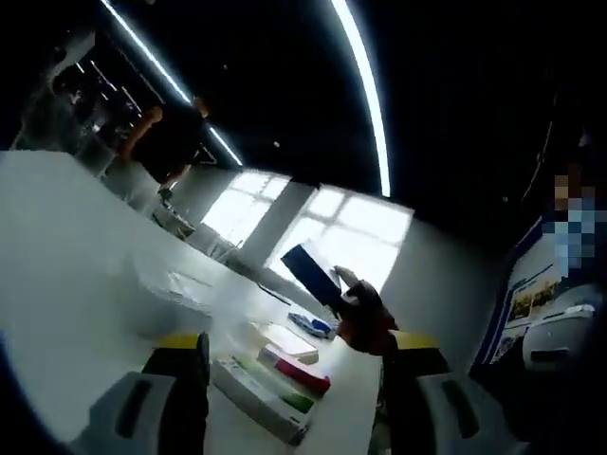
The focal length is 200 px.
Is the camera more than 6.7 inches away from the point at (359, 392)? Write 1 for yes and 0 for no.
1
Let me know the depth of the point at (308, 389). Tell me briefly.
Depth: 11.2 inches.
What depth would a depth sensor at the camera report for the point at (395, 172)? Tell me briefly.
Somewhere near 93.0 inches.
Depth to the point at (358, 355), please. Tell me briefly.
34.8 inches or so.
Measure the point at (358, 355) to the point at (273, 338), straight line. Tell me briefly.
Around 27.0 inches, point to point.
